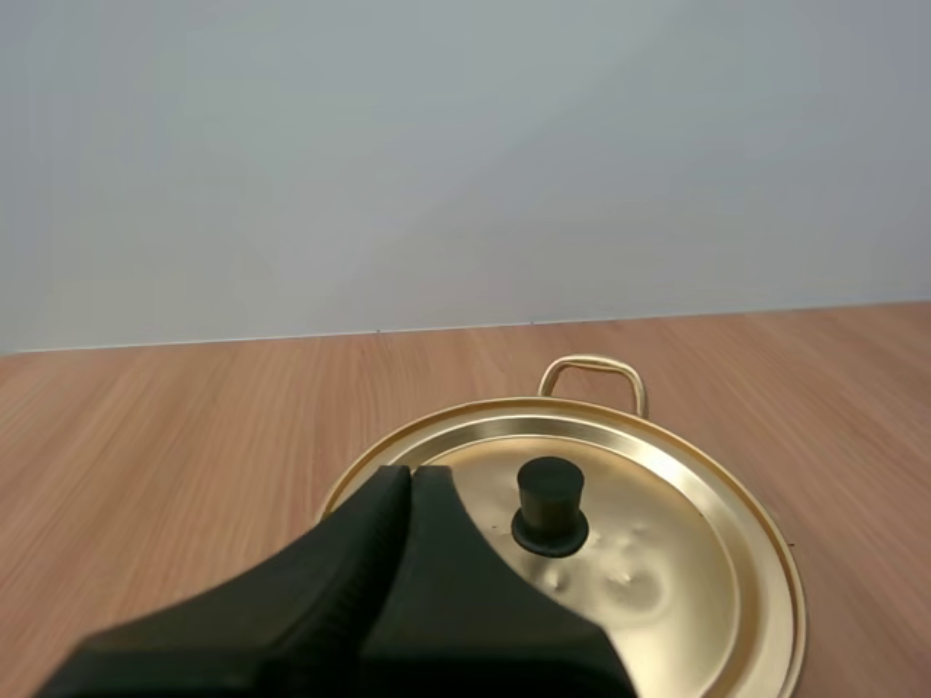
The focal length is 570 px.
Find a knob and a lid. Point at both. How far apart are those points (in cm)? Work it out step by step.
Knob: pixel (552, 506), depth ≈ 18.4 cm
Lid: pixel (653, 566), depth ≈ 19.2 cm
Gap in the image plane ≈ 4.2 cm
Depth gap = 19.2 - 18.4 = 0.8 cm
Straight-line distance = √(gap in the image plane² + depth gap²) = √(4.2² + 0.8²) = 4.3 cm
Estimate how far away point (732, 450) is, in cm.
35.8
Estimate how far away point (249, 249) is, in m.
0.451
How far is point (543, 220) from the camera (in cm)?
47.0
